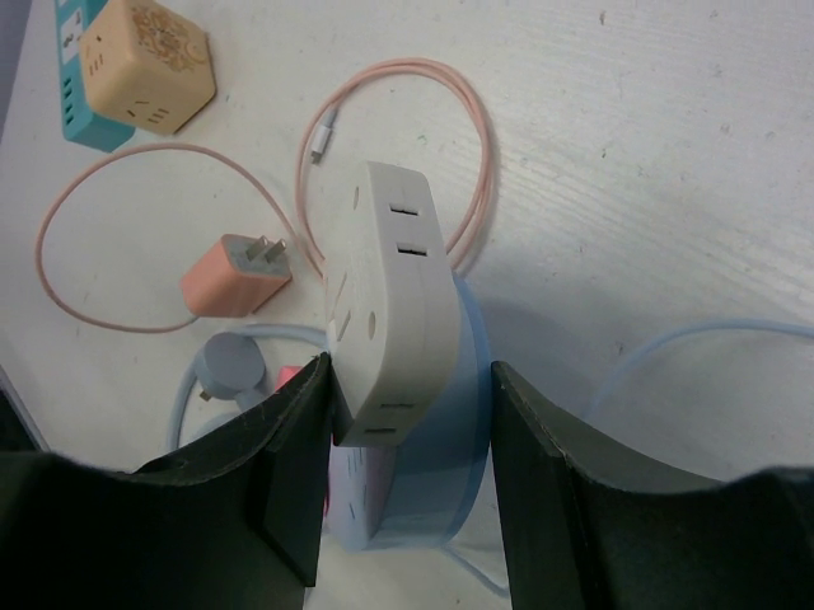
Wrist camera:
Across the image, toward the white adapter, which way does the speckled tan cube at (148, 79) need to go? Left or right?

Right

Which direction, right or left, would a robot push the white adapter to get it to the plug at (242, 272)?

Left

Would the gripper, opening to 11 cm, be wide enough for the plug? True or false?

True

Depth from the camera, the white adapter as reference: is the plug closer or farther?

Farther

